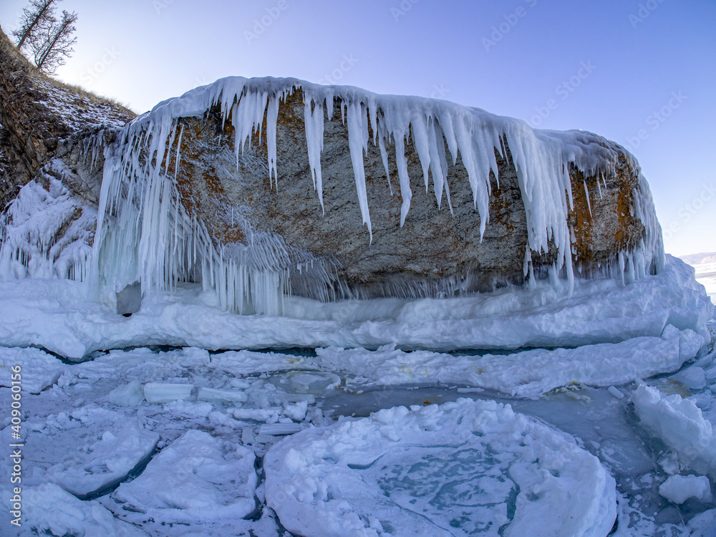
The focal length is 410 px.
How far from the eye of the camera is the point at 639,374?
3.86m

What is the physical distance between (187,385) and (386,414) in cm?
185

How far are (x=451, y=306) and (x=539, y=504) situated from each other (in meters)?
3.44

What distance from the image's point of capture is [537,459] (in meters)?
2.40

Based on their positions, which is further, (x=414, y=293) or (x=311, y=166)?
(x=414, y=293)

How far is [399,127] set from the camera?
161 inches

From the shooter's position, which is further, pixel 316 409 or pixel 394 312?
pixel 394 312

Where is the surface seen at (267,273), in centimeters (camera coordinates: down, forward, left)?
(6, 551, 123)

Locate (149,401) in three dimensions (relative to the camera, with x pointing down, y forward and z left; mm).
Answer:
(1130, 3449, 1775)

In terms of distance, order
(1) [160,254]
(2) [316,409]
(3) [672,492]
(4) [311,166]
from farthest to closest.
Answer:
1. (1) [160,254]
2. (4) [311,166]
3. (2) [316,409]
4. (3) [672,492]

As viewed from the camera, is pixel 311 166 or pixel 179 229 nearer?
pixel 311 166

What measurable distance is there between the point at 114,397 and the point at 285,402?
1.40 meters

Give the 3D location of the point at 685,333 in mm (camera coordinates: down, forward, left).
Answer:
(681, 4262, -3443)

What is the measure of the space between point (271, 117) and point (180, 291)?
2.81m

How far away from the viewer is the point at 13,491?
73.9 inches

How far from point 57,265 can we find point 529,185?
18.0 ft

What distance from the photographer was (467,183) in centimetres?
463

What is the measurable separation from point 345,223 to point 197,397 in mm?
2549

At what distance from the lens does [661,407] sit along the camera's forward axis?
8.91 ft

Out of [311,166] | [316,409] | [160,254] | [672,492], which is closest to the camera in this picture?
[672,492]

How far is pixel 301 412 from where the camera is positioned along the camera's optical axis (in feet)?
11.0

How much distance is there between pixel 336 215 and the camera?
4949 mm

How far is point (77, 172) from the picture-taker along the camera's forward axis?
504 centimetres
